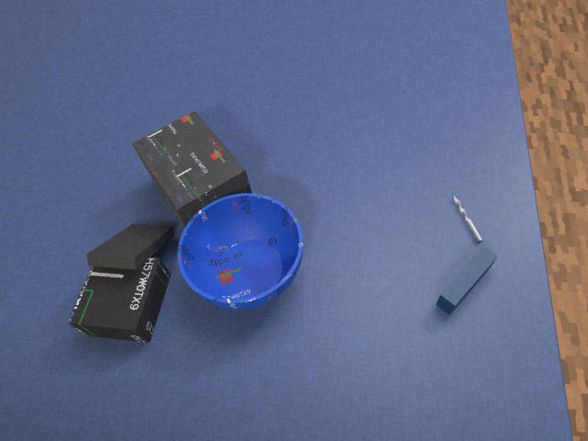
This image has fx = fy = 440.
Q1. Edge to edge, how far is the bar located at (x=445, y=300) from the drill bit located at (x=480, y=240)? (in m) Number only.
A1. 0.017

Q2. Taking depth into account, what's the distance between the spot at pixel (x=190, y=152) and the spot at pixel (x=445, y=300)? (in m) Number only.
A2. 0.295

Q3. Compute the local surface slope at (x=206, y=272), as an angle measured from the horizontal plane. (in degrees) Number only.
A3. 52

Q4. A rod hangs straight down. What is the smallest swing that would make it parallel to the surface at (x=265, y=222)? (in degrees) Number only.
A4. 30

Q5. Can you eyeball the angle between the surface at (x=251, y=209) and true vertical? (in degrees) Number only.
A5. 16

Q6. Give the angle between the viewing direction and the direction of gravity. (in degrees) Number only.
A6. 34

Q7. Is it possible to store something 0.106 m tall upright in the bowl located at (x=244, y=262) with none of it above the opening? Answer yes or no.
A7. no

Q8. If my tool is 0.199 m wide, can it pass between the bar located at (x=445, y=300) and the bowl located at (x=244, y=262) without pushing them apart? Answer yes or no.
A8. no

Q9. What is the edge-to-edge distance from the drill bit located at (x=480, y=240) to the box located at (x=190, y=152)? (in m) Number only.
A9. 0.219

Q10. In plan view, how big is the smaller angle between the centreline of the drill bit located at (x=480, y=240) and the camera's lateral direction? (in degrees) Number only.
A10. 75

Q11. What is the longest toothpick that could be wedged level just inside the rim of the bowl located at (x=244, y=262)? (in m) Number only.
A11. 0.112

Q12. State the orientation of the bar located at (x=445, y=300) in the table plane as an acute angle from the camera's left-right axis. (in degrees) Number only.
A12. 45

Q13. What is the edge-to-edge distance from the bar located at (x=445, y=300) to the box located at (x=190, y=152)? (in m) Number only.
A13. 0.219

